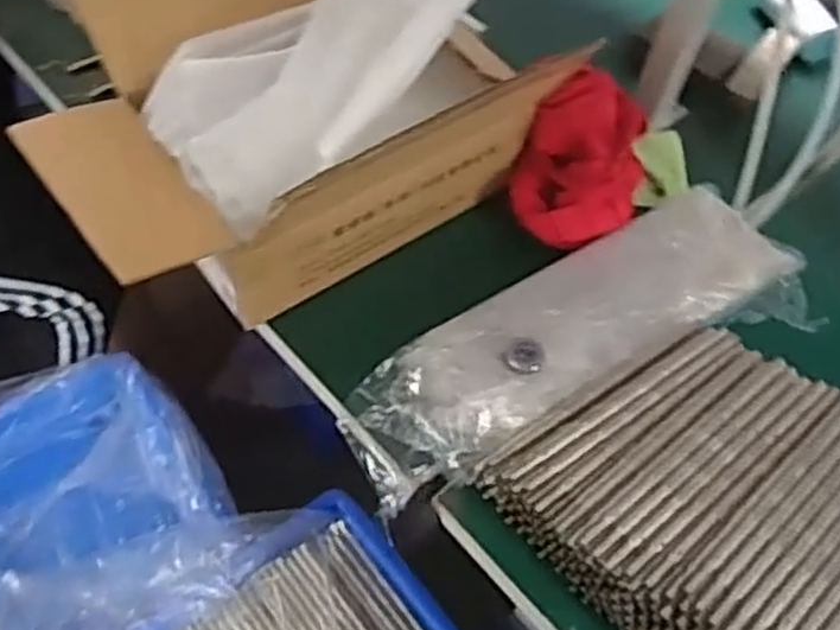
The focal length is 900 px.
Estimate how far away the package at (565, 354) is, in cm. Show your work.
Edges: (359, 460), (757, 230)
Physical size ≈ 36.7 cm
Size in pixels = √((757 - 359)² + (460 - 230)²) = 460 px
Depth = focal length × physical size / size in pixels = 900 × 36.7 / 460 = 71.8 cm
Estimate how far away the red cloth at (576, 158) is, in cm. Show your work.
Edges: (577, 71), (576, 249)
Physical size ≈ 15.2 cm
Size in pixels = √((577 - 576)² + (249 - 71)²) = 178 px
Depth = focal length × physical size / size in pixels = 900 × 15.2 / 178 = 76.9 cm
